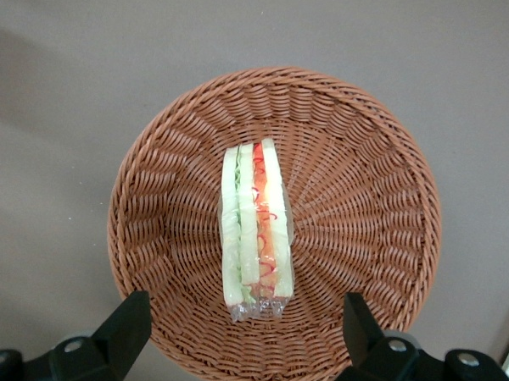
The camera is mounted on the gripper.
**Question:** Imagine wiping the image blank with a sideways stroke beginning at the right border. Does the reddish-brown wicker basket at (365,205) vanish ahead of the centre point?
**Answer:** yes

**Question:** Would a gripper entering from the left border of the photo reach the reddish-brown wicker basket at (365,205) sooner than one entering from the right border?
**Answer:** no

